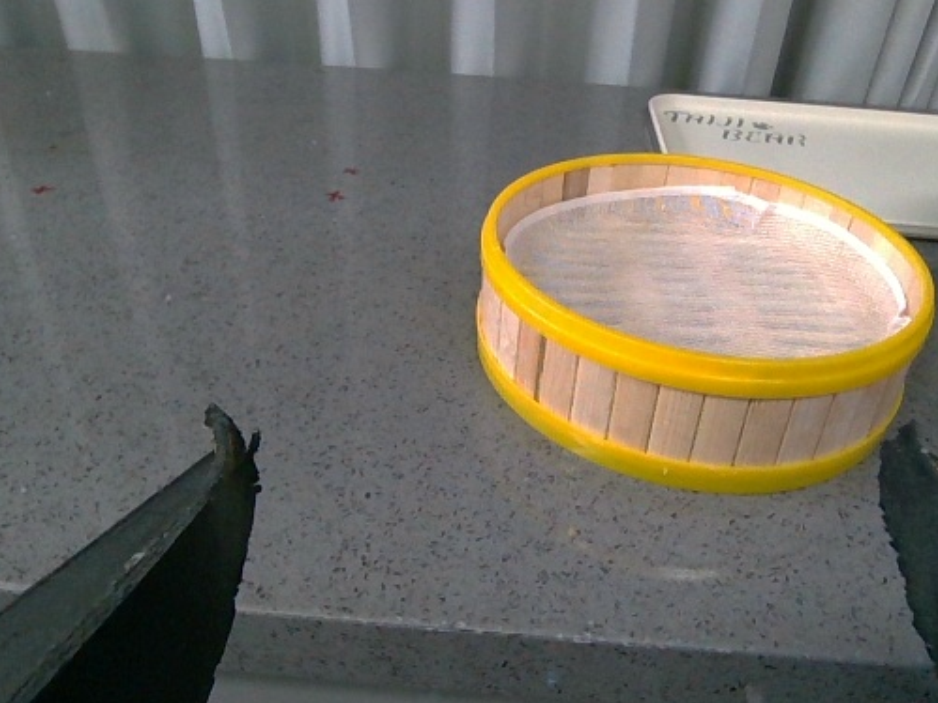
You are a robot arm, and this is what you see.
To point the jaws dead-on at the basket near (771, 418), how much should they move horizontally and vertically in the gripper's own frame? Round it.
right 10 cm, down 12 cm
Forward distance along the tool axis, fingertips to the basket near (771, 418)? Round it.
16 cm
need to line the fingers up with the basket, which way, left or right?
right
